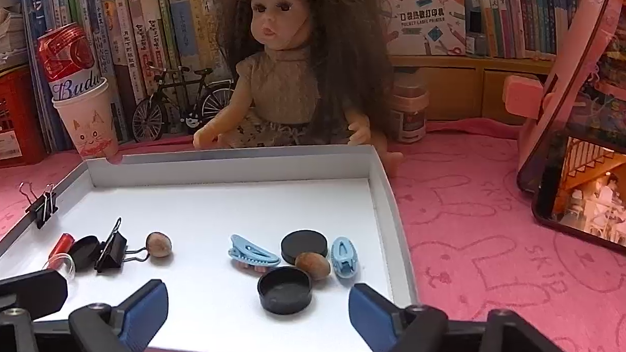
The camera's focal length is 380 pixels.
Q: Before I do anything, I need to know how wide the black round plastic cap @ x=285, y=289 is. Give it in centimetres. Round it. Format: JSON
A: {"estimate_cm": 3}
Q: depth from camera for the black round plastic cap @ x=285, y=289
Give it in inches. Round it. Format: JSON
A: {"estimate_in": 9}
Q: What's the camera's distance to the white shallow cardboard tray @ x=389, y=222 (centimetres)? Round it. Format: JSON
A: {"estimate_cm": 26}
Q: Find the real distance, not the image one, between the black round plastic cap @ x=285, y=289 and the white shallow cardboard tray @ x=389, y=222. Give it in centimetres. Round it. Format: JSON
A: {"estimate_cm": 9}
